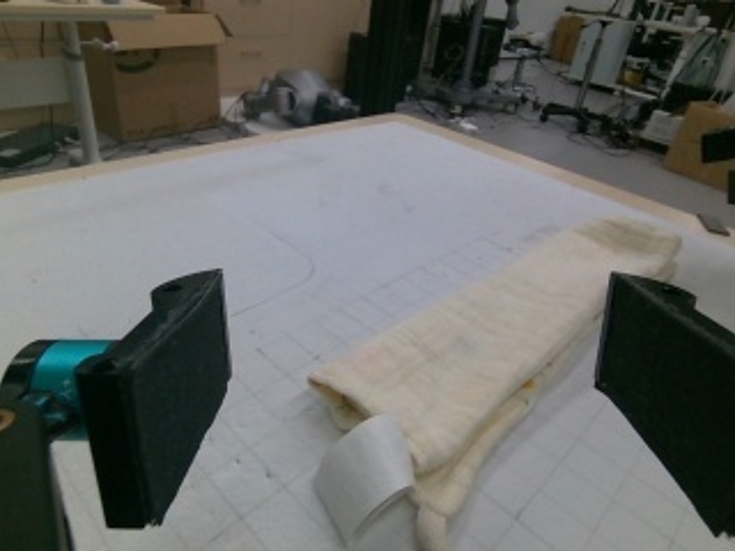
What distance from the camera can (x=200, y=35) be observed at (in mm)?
2156

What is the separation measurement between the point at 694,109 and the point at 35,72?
2.921m

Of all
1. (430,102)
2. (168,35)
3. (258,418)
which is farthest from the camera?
(430,102)

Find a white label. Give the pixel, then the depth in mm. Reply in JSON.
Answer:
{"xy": [366, 476], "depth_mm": 178}

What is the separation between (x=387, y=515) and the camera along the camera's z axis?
190 mm

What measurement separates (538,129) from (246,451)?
3.355 m

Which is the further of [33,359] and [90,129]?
[90,129]

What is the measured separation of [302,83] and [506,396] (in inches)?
97.67

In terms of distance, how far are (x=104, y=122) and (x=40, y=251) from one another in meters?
2.202

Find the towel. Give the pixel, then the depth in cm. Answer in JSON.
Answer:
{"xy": [499, 334], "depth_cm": 26.5}

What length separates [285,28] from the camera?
278.8 centimetres

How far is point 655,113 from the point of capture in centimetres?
296.1

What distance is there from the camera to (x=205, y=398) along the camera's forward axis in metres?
0.086

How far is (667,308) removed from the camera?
81mm

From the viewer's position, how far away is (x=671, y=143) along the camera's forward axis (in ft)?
8.767

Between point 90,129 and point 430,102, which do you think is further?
point 430,102

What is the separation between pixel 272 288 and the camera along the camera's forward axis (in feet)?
1.007

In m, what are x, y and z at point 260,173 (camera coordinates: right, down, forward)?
(-0.099, -0.094, 0.458)

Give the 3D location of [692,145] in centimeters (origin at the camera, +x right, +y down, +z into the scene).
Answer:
(169.8, -67.9, 258.9)
